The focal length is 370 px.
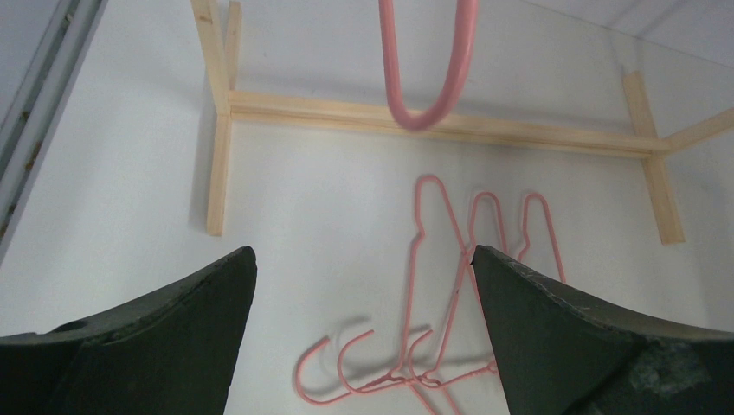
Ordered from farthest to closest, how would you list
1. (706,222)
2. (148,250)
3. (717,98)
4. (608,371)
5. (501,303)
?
(717,98) → (706,222) → (148,250) → (501,303) → (608,371)

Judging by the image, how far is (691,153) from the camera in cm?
58.4

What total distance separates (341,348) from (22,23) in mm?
473

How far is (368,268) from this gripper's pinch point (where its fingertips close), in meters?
0.26

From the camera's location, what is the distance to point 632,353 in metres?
0.06

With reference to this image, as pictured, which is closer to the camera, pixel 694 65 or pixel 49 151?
pixel 49 151

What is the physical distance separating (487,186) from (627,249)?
22.0cm

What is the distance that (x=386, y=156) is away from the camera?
45.0 cm

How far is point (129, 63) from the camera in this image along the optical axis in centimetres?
40.5

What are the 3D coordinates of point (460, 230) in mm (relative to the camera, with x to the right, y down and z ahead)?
(109, 26, 446)

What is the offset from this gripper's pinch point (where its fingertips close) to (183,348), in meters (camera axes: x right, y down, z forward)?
(-0.044, 0.016, -0.060)

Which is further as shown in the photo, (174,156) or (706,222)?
(706,222)

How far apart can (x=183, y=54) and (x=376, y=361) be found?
402 millimetres

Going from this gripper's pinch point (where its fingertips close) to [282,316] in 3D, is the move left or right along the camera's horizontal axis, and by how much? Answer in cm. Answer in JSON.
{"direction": "left", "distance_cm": 8.5}

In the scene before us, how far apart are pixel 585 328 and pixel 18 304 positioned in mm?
434

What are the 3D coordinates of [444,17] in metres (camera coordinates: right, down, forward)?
(0.108, -0.275, 0.530)

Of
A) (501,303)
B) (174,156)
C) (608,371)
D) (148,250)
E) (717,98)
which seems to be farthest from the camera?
(717,98)

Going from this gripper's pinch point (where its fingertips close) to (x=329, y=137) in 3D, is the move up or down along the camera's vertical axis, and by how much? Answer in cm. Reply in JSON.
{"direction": "up", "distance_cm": 10.2}

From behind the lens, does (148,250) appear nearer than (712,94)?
Yes

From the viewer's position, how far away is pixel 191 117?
40.5cm

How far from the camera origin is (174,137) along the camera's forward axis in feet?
1.30

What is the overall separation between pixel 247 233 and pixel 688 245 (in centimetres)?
60.3

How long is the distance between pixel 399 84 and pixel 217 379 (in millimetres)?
424

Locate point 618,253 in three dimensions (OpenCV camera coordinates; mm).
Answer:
(335, 60, 495)

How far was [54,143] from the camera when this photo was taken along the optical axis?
1.201ft

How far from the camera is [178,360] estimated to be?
0.289ft

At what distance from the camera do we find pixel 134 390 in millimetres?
72
